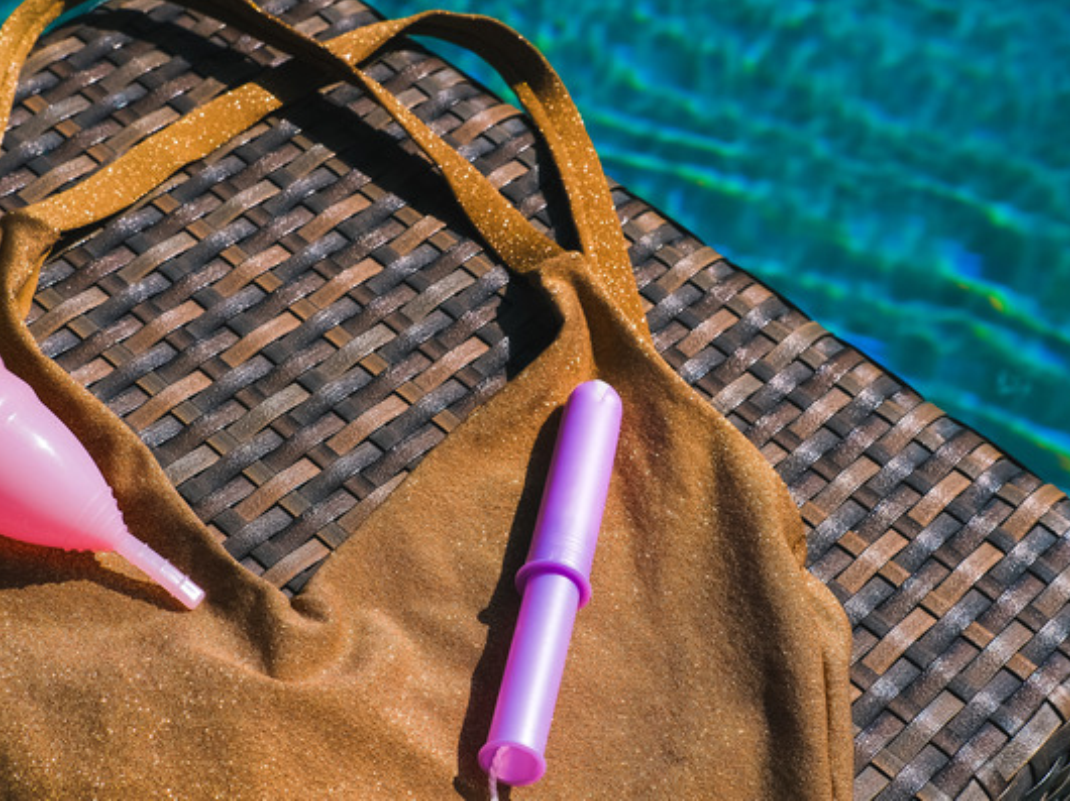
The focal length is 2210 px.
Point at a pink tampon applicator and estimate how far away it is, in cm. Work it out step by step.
Position in the image: (552, 584)
Edges: (491, 793), (600, 382)
Size in pixels = sqrt((600 - 491)**2 + (793 - 382)**2) = 425 px
True size ~ 11.3 cm
Depth = focal length * true size / size in pixels = 2210 * 11.3 / 425 = 58.8 cm
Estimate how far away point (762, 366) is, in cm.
67.2
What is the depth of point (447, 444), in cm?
62.1
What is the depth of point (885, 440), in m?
0.658
